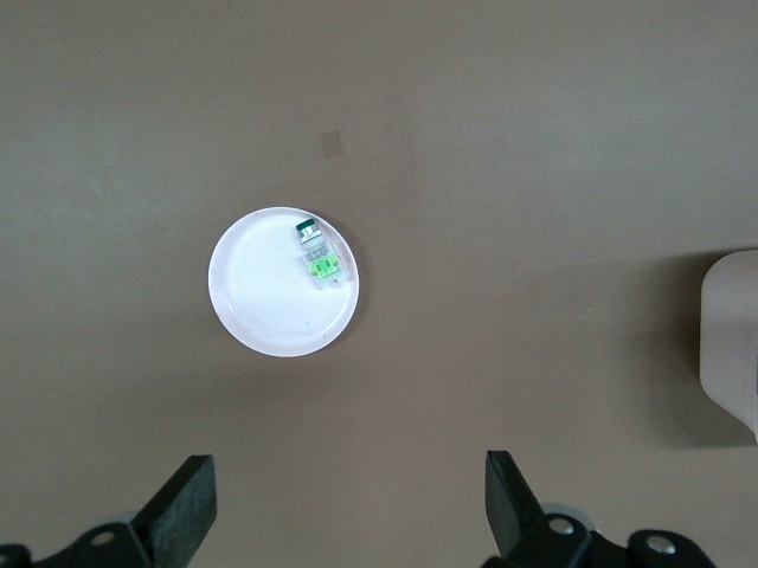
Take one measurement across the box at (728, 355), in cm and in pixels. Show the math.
Actual span ≈ 18.1 cm
Endpoints: (728, 255), (728, 412)
Span in the image = 412 - 255 = 157 px
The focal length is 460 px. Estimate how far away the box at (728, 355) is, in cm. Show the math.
Distance = focal length × actual span / span in the image = 460 × 18.1 / 157 = 53.0 cm
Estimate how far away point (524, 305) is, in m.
0.572
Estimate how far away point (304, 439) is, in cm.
60.7
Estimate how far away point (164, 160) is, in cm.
55.6
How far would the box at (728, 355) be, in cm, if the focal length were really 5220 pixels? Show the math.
Distance = focal length × actual span / span in the image = 5220 × 18.1 / 157 = 601.8 cm
